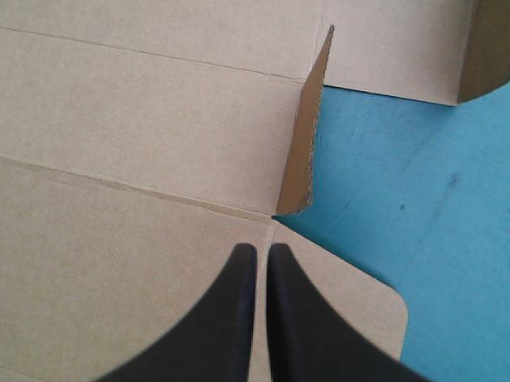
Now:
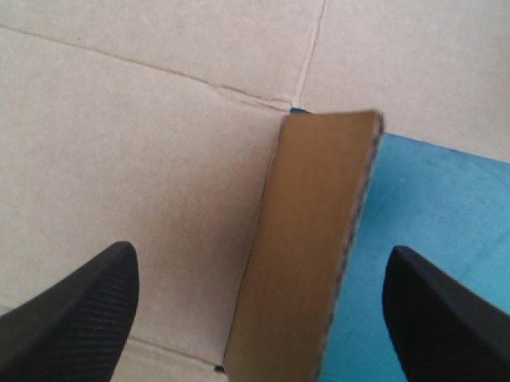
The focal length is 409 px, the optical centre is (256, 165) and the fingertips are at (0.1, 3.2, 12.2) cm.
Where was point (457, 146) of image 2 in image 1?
[392, 94]
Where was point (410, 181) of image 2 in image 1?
[371, 115]
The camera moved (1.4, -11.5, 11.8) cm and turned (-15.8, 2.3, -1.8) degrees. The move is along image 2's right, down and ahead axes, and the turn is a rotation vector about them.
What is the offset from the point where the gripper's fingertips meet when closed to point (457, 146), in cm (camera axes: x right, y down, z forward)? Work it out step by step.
Match in image 1: (392, 94)
Lens distortion: small
Corrected for the turn = (392, 94) rotated by (15.8, -2.3, 1.8) degrees = (389, -25)
Parallax in y = -25 - 146 = -171 px
Pixels from centre = -25 - 165 = -190 px
Depth = (focal length · move down - pixels from centre · move ahead) / parallax = (409 · (-11.5) - (-190) · 11.8) / (-171) = (-4703.5 - (-2242)) / (-171) = -2461.5 / (-171) = 14.4 cm
Right of the camera = (x - centre x) · depth / focal length = (457 - 256) · 14.4 / 409 = 7.1 cm
Down from the camera = (y - centre y) · depth / focal length = (146 - 165) · 14.4 / 409 = -0.7 cm
From the fingertips = (right, down, depth) - fingertips = (7.1, -0.7, 14.4) - (0.1, 3.2, 12.2) = (7.0, -3.9, 2.2) cm
Would closing now pinch that exact spot? no
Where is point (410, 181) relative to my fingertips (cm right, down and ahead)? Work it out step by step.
Match in image 1: (371, 115)
Lens distortion: small
Corrected for the turn = (371, 115) rotated by (15.8, -2.3, 1.8) degrees = (365, -2)
Parallax in y = -2 - 181 = -183 px
Pixels from centre = -2 - 165 = -167 px
Depth = (focal length · move down - pixels from centre · move ahead) / parallax = (409 · (-11.5) - (-167) · 11.8) / (-183) = (-4703.5 - (-1970.6)) / (-183) = -2732.9 / (-183) = 14.9 cm
Right of the camera = (x - centre x) · depth / focal length = (410 - 256) · 14.9 / 409 = 5.6 cm
Down from the camera = (y - centre y) · depth / focal length = (181 - 165) · 14.9 / 409 = 0.6 cm
From the fingertips = (right, down, depth) - fingertips = (5.6, 0.6, 14.9) - (0.1, 3.2, 12.2) = (5.5, -2.6, 2.7) cm
Would closing now pinch that exact spot? no
